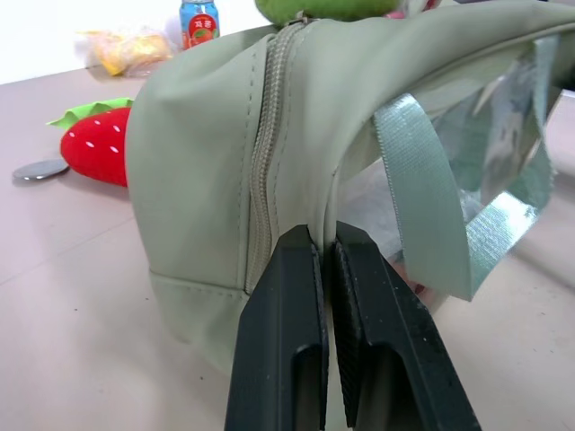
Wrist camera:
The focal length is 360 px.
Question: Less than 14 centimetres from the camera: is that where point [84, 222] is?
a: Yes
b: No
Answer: b

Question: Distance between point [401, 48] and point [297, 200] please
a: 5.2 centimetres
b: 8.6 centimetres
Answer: a

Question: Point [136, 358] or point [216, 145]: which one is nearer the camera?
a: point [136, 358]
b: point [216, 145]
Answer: b

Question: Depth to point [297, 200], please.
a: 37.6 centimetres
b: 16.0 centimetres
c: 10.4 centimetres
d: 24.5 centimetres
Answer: c

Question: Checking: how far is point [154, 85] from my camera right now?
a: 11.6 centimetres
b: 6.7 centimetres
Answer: a

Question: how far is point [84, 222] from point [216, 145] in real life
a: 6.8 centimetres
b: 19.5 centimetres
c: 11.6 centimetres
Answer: b

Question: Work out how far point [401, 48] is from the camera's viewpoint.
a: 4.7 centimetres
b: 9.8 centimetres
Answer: b

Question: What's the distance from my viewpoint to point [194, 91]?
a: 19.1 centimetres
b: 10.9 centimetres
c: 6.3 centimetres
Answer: b

